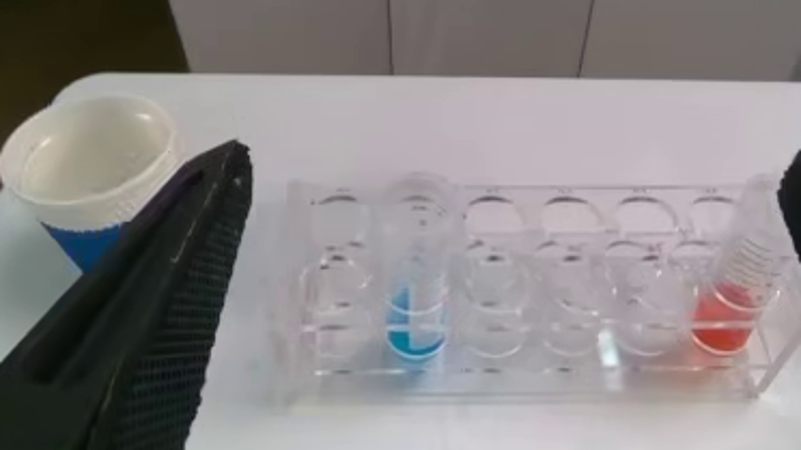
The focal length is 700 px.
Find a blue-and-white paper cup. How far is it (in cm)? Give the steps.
Position in the image: (93, 164)
Edge pixels: (37, 215), (150, 102)
Size in the image = √((150 − 37)² + (215 − 102)²) = 160 px
Actual size ≈ 7.6 cm
Distance = focal length × actual size ÷ size in the image = 700 × 7.6 ÷ 160 = 33.2 cm
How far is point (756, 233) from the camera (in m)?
0.277
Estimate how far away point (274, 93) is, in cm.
49.5
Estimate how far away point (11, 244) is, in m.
0.403
